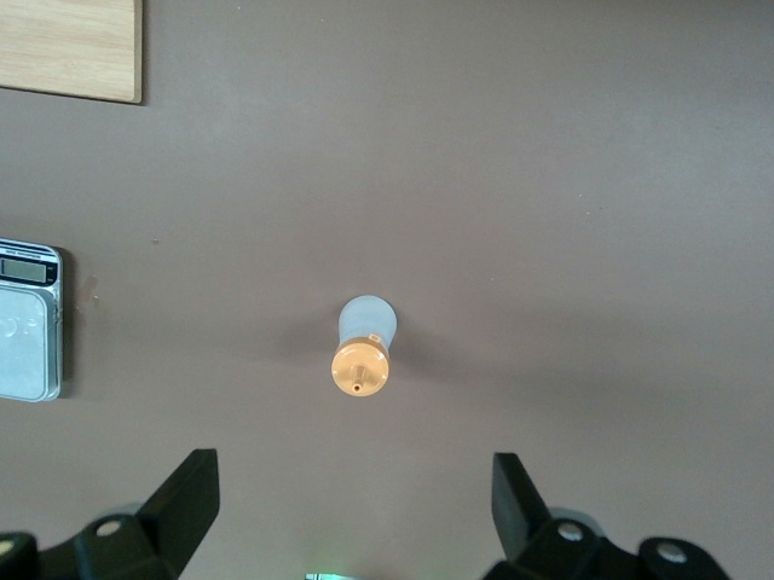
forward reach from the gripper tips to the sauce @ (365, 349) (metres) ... 0.261
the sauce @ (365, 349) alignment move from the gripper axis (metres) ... 0.009 to the left and 0.023 down
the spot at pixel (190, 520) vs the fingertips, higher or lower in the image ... lower
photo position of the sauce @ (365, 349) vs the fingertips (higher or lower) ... higher
